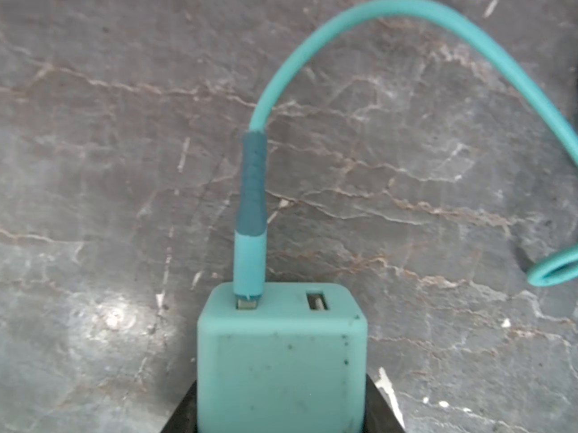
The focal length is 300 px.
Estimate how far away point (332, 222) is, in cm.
9.2
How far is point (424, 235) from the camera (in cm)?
9.6
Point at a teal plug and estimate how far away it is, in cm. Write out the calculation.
Position in the image: (280, 358)
Opposite edges: (197, 389), (365, 389)
Span in the image = 365 - 197 = 168 px
True span ≈ 3.9 cm
Distance = focal length · true span / span in the image = 300 · 3.9 / 168 = 7.0 cm
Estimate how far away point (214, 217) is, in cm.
8.8
